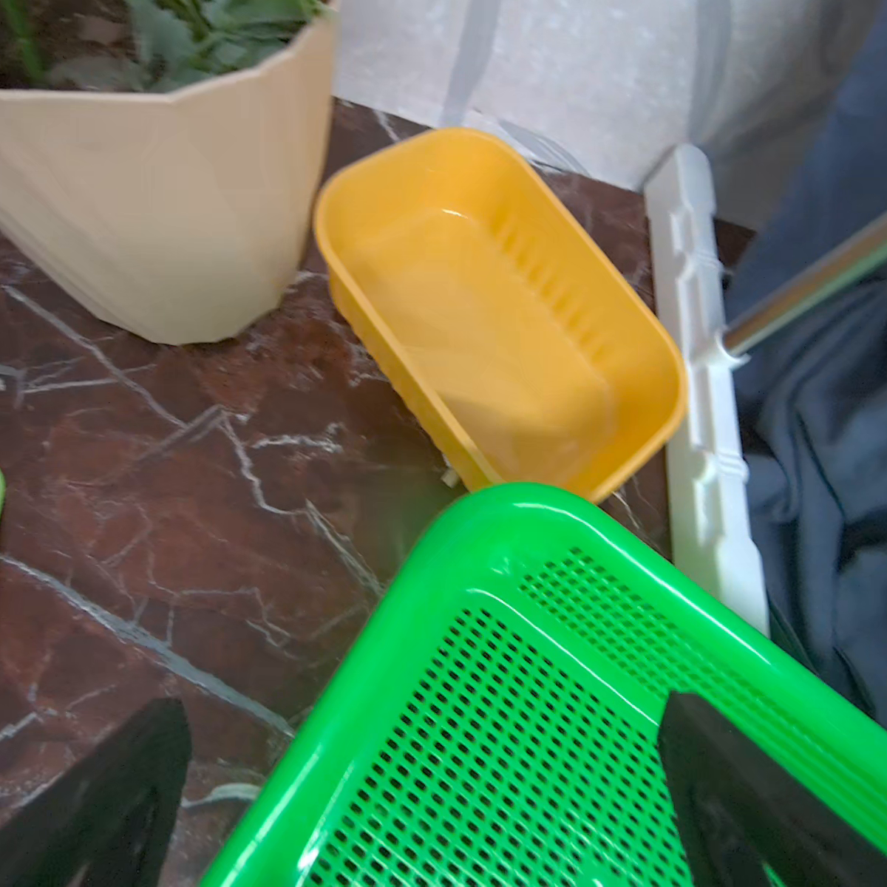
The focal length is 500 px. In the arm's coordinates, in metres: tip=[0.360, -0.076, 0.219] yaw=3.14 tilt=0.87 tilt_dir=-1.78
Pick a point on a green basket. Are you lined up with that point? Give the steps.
Green basket: at (471, 765)
Where the gripper would land if lowered vertically: (357, 685)
Offset right in the image ≈ 0.076 m
Offset up in the image ≈ -0.045 m
Image right, in the arm's axes = (cos(yaw), sin(yaw)) = (cos(3.14), sin(3.14)) = (-1.000, 0.002)
Image up, in the arm's axes = (-sin(yaw), cos(yaw)) = (-0.002, -1.000)
Move = offset right * image right + offset up * image up = 0.076 * (-1.000, 0.002) + (-0.045) * (-0.002, -1.000) = (-0.076, 0.045) m
New position = tip + move = (0.360, -0.076) + (-0.076, 0.045) = (0.284, -0.031) m
Distance to move = sqrt((-0.076)^2 + 0.045^2) = 0.088 m
Lined up (within 0.02 m)? 0.088 >= 0.02, so no
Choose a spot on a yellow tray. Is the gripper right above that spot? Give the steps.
Yellow tray: at (525, 355)
Where the gripper would land if lowered vertically: (357, 685)
Offset right in the image ≈ 0.127 m
Offset up in the image ≈ 0.202 m
Image right, in the arm's axes = (cos(yaw), sin(yaw)) = (cos(3.14), sin(3.14)) = (-1.000, 0.002)
Image up, in the arm's axes = (-sin(yaw), cos(yaw)) = (-0.002, -1.000)
Move = offset right * image right + offset up * image up = 0.127 * (-1.000, 0.002) + 0.202 * (-0.002, -1.000) = (-0.127, -0.202) m
New position = tip + move = (0.360, -0.076) + (-0.127, -0.202) = (0.233, -0.278) m
Distance to move = sqrt((-0.127)^2 + (-0.202)^2) = 0.239 m
Lined up (within 0.02 m)? 0.239 >= 0.02, so no
